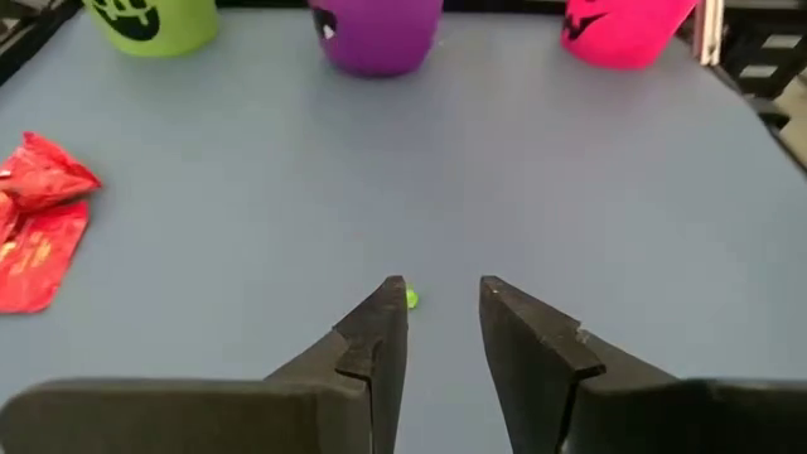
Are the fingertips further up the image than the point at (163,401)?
Yes.
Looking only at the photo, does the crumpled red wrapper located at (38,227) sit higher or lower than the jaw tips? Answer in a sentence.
The crumpled red wrapper located at (38,227) is higher in the photo.
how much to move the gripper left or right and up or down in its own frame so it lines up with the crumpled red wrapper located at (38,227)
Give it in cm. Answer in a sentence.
The alignment correction needed for the crumpled red wrapper located at (38,227) in the gripper frame is 25.7 centimetres to the left and 3.5 centimetres down.
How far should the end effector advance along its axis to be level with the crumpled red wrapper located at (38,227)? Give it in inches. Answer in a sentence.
Counting only the direction the gripper points, the crumpled red wrapper located at (38,227) is ahead of the jaw tips by 6.2 inches.
